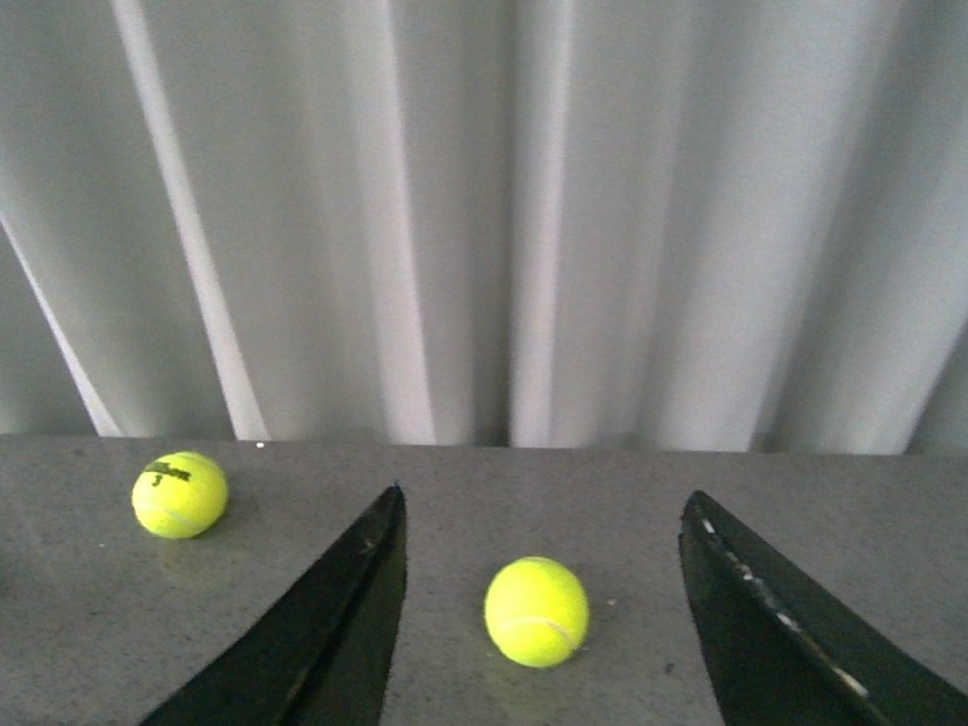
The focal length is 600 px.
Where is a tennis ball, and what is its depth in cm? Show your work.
Pixel: (536, 604)
Edge pixels: (498, 573), (574, 649)
Span in the image = sqrt((574 - 498)^2 + (649 - 573)^2) = 107 px
True span ≈ 6.7 cm
Distance from the camera = focal length * true span / span in the image = 600 * 6.7 / 107 = 37.6 cm
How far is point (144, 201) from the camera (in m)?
0.503
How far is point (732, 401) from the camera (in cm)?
56.8
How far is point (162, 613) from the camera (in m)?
0.443
